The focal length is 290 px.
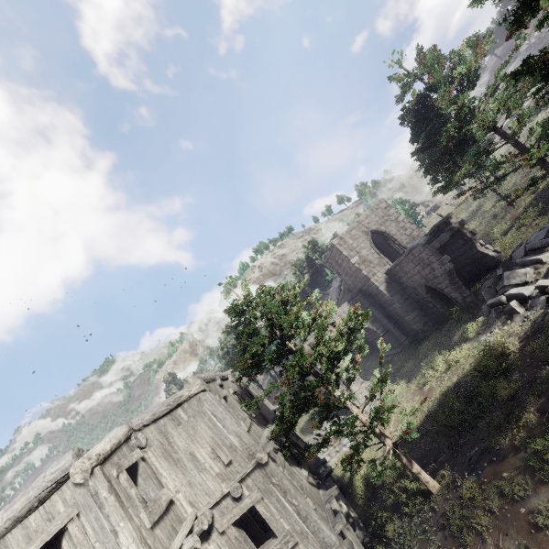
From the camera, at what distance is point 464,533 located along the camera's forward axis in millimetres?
7462

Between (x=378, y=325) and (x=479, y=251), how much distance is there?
29.1 feet

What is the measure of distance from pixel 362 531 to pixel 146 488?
346 inches

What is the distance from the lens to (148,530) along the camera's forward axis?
241 inches

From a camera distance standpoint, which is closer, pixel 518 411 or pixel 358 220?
pixel 518 411

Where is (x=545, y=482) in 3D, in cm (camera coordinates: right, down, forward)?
(621, 476, 661)

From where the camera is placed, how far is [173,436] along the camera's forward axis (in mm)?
8303

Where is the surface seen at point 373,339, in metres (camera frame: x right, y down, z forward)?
(8.53, 5.63, 25.06)

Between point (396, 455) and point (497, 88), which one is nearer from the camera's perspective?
point (396, 455)

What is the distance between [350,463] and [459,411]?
6.12 m

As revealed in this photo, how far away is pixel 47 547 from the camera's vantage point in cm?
590

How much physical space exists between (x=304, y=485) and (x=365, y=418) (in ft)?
9.93

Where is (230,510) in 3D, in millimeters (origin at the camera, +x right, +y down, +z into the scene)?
(-1146, 6203, 7613)

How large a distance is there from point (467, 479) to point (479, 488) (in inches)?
29.9

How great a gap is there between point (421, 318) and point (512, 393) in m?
12.0

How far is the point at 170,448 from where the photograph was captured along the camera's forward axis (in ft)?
27.0

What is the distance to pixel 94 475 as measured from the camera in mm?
6124

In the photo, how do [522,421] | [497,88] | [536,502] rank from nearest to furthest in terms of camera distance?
[536,502]
[522,421]
[497,88]

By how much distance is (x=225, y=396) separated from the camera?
1003 centimetres

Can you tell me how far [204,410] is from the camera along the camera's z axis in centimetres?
847

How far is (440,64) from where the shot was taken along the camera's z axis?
12884mm

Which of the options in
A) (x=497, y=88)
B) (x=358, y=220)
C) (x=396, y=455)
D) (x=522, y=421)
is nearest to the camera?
(x=522, y=421)

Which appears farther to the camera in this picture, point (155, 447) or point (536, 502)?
point (155, 447)
